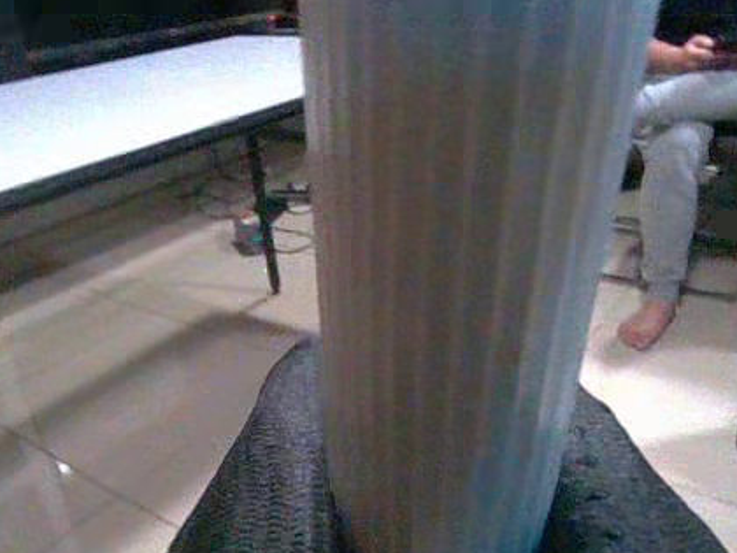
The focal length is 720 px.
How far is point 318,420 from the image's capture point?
71 mm

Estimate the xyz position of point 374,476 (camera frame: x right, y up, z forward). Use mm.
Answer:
(0, -16, 58)

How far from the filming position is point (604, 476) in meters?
0.064

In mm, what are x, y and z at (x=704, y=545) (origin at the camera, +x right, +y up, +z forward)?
(29, -23, 61)

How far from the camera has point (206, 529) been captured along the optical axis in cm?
6.4

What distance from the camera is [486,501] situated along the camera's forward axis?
5.7 centimetres

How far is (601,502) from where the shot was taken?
0.061 meters

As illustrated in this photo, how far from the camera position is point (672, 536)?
60 mm

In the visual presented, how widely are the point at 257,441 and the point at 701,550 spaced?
0.137 feet

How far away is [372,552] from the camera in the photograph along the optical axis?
6.2 centimetres

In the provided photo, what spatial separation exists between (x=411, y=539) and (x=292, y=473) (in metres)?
0.013

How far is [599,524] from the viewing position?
6.0 centimetres

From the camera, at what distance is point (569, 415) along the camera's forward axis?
60 millimetres

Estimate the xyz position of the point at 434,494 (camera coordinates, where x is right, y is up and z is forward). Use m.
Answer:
(0.005, -0.017, 0.056)
